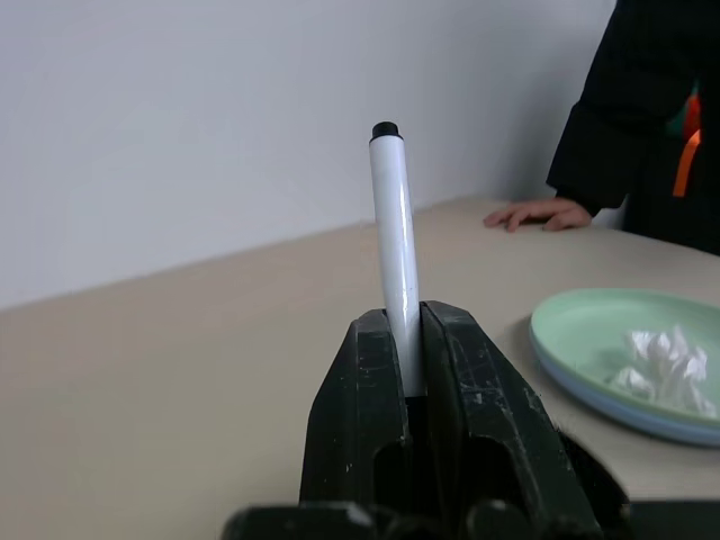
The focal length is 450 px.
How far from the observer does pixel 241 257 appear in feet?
1.970

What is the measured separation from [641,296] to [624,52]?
43.0 cm

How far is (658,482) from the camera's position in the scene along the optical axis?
25.2 cm

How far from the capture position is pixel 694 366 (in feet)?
0.921

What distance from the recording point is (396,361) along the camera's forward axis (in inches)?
2.82

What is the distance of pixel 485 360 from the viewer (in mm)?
71

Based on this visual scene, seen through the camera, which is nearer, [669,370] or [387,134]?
[387,134]

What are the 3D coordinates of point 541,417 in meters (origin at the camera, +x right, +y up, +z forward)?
(0.025, -0.020, 0.062)

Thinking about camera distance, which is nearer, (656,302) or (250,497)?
(250,497)

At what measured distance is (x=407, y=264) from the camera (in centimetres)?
9.4

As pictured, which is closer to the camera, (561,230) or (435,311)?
(435,311)

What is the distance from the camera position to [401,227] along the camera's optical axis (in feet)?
0.316

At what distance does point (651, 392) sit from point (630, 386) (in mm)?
13

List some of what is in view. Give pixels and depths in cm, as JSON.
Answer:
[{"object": "white barrel", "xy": [394, 248], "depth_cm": 9.5}]

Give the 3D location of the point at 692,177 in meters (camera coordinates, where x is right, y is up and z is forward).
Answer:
(0.592, 0.180, 0.782)

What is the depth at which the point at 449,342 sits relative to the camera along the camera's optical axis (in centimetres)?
7.6

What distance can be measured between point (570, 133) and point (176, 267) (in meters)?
0.621
